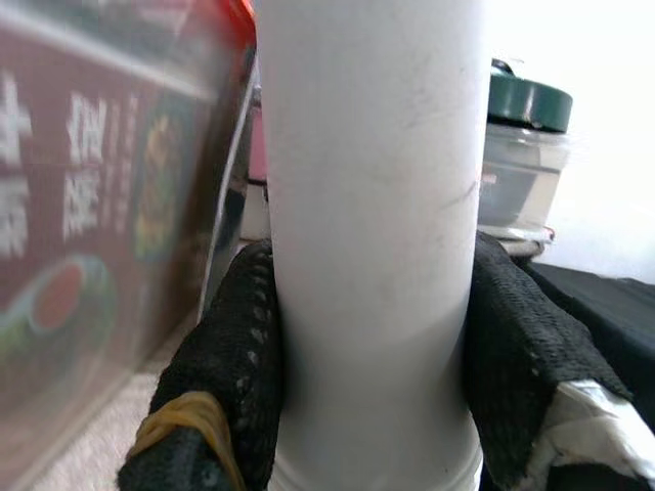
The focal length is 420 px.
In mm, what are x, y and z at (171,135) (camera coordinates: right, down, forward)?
(-91, -62, 246)

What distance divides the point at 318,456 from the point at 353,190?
5.0cm

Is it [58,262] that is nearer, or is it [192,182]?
[58,262]

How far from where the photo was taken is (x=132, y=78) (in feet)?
0.629

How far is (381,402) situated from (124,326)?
21.2cm

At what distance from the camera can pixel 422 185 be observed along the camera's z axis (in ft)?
0.198

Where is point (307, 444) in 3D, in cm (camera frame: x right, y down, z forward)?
(-0.3, 3.8, 7.7)

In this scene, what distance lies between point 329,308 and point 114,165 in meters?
0.164

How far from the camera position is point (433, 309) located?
0.214 feet

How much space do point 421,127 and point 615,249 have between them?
3.296 feet

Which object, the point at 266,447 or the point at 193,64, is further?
the point at 193,64

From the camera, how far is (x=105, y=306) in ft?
0.694

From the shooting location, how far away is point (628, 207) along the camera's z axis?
0.844 m

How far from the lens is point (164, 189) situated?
25.2cm

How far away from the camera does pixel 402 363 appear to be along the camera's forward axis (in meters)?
0.067

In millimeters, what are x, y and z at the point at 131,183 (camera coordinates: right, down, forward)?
(-98, -29, 210)

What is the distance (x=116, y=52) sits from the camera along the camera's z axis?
0.175 metres

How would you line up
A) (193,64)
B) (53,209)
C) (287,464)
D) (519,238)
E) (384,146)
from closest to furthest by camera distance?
(384,146), (287,464), (53,209), (193,64), (519,238)

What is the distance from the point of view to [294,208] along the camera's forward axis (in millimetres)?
65

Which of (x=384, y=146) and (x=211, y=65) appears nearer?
(x=384, y=146)

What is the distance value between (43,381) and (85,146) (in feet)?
0.326

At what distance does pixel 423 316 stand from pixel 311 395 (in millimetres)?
25

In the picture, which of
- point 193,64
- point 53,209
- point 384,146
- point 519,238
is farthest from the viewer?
point 519,238
